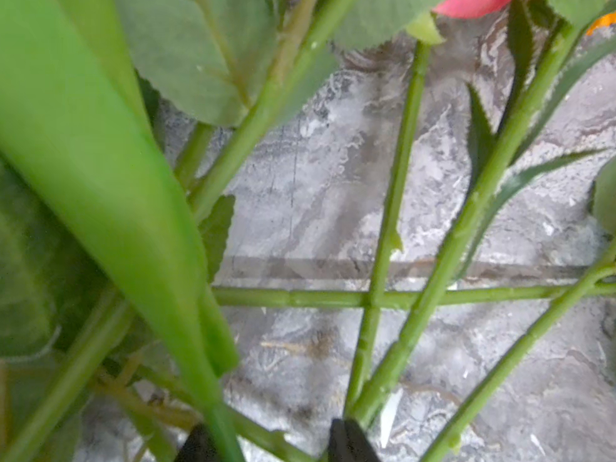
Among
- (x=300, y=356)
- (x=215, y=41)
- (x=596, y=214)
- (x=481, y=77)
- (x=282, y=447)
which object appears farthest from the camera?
(x=596, y=214)

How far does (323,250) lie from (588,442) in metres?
0.168

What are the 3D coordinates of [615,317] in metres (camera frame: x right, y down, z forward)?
(0.147, 0.038, 0.219)

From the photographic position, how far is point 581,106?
0.651 ft

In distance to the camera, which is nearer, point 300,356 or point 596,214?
point 300,356

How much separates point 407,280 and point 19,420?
0.394 ft

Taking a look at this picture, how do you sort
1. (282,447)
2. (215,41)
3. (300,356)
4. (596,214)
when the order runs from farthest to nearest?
(596,214) → (300,356) → (282,447) → (215,41)

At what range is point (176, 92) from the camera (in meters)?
0.075

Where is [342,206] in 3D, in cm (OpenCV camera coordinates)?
(1.1, -0.8, 14.1)

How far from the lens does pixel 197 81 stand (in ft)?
0.248

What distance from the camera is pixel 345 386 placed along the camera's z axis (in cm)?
14.6

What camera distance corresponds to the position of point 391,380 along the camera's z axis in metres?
0.107

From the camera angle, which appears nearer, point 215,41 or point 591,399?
point 215,41

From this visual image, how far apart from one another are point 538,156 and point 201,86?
16.1 centimetres

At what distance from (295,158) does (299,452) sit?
3.06 inches

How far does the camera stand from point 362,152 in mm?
143

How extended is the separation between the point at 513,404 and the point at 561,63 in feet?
0.427

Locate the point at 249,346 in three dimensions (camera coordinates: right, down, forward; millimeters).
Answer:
(-18, 32, 129)

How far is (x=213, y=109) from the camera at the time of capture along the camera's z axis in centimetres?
7.8

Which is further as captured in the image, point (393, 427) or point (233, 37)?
point (393, 427)

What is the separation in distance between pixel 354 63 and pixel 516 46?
49mm

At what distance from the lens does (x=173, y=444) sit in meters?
0.104

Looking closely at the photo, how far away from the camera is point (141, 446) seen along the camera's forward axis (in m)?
0.111
